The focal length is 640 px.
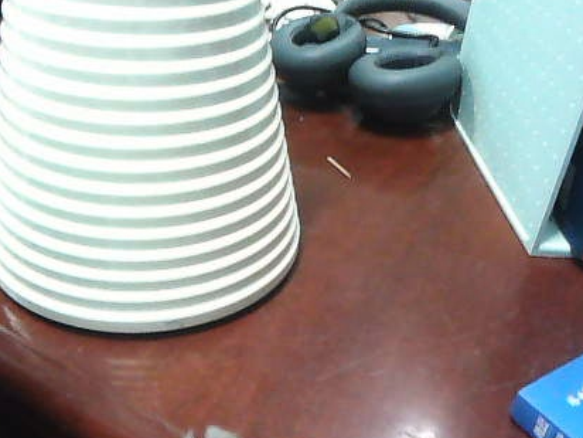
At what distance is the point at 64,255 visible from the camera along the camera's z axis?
0.29m

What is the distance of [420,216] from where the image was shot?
16.04 inches

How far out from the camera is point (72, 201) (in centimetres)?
27.9

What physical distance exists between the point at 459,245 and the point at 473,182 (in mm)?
82

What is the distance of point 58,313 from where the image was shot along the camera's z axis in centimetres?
30.0

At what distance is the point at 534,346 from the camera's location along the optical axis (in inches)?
12.37

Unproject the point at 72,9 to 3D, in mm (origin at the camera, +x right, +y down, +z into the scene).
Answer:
(-86, -83, 250)

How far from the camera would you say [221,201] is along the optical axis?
29.2cm

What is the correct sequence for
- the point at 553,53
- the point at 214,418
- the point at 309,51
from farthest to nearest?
the point at 309,51, the point at 553,53, the point at 214,418

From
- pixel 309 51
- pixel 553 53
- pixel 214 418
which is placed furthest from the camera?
pixel 309 51

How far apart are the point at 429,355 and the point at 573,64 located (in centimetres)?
17.0

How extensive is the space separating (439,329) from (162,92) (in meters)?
0.17

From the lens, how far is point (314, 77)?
51.2 cm

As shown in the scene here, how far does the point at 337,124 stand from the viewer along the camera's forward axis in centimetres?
51.6

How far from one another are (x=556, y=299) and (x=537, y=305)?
13 mm

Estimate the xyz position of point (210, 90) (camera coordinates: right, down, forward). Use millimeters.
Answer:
(-35, -55, 273)

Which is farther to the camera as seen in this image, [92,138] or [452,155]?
[452,155]

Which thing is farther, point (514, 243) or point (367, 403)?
point (514, 243)

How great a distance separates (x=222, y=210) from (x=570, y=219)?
0.20 m

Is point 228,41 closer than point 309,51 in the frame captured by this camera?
Yes

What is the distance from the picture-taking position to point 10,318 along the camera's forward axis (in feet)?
1.01

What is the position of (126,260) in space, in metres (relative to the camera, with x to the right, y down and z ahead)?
(-0.074, 0.018, 0.284)

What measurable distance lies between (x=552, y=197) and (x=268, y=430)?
0.21 meters
